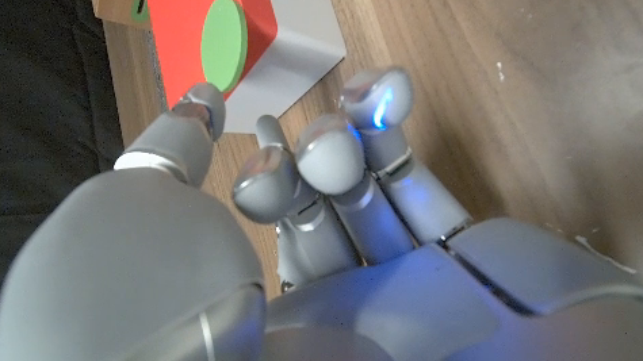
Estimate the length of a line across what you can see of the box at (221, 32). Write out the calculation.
True span ~ 13.6 cm
Edges: (156, 44), (333, 12)
Span in pixels = sqrt((333 - 156)**2 + (44 - 12)**2) = 180 px
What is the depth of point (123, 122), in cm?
64.4
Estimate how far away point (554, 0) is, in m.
0.13
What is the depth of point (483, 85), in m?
0.15
